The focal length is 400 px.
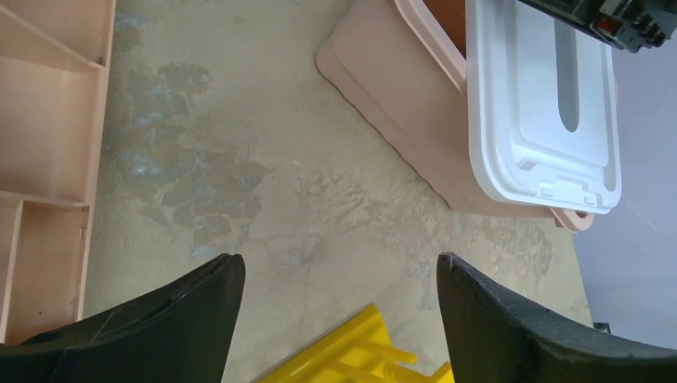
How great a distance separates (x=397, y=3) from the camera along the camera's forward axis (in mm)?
243

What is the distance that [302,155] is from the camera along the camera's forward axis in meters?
0.354

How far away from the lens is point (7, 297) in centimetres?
18.4

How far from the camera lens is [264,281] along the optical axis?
321 millimetres

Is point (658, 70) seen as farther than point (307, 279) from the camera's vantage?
Yes

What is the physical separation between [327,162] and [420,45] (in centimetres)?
14.0

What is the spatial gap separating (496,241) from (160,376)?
0.490 metres

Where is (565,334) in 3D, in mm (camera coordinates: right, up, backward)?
(42, -27, -72)

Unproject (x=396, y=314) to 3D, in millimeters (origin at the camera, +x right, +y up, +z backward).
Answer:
(58, -124, -398)

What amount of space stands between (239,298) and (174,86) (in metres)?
0.209

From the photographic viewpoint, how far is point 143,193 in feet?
0.911

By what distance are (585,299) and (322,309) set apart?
0.525m

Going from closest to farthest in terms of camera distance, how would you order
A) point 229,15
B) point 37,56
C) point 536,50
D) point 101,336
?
point 101,336, point 37,56, point 536,50, point 229,15

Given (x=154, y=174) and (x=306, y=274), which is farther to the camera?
(x=306, y=274)

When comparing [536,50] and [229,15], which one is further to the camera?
[229,15]

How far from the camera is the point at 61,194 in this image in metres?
0.225

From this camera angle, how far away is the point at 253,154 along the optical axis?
327mm

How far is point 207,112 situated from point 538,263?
1.625 feet

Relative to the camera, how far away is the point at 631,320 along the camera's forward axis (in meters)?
0.629

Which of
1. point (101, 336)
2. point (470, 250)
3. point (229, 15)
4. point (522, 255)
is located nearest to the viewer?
point (101, 336)

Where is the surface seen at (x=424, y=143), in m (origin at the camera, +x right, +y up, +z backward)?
(0.080, 0.045, -0.366)

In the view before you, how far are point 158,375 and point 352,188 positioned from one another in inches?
11.91

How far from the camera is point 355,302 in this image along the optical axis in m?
0.370
